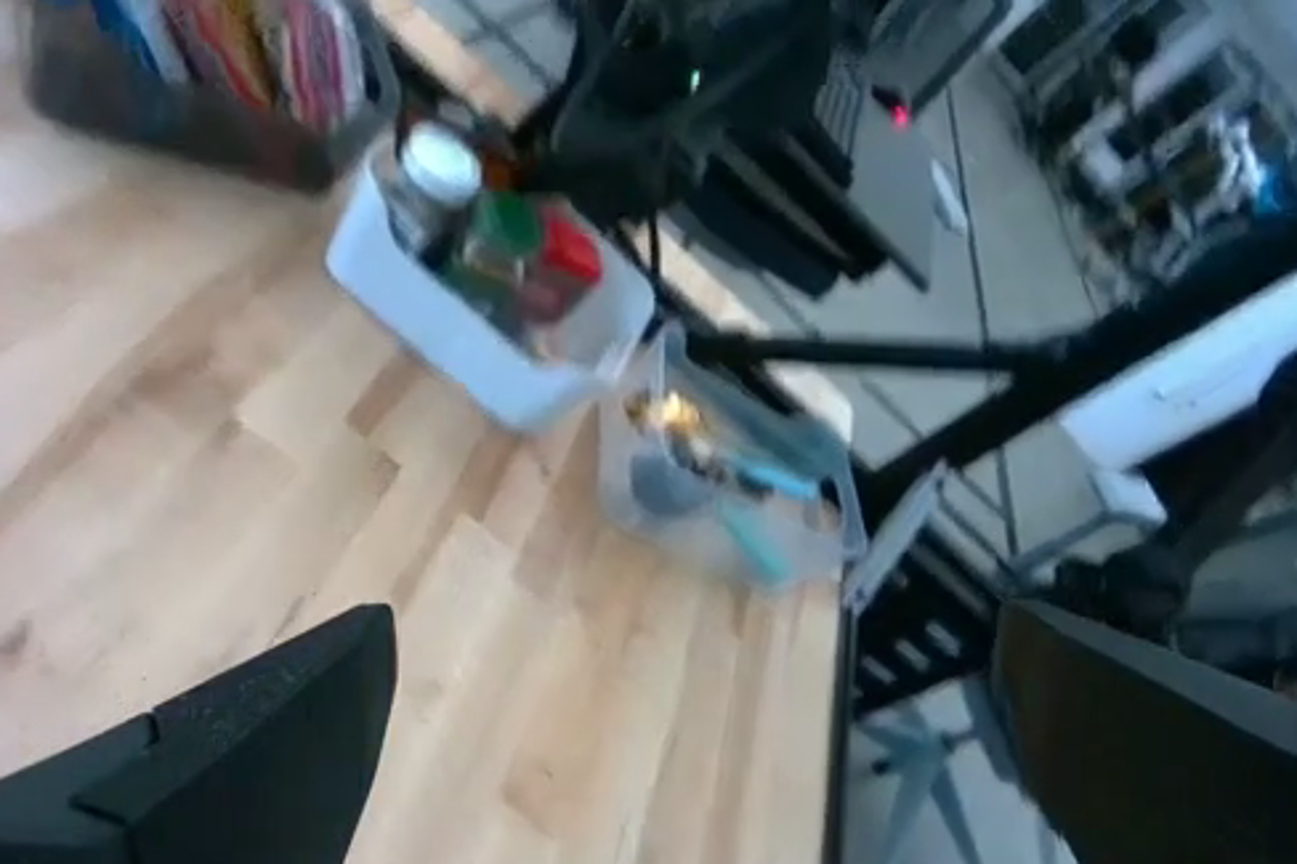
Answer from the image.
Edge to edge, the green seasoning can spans 4cm.
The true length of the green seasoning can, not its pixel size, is 7cm.
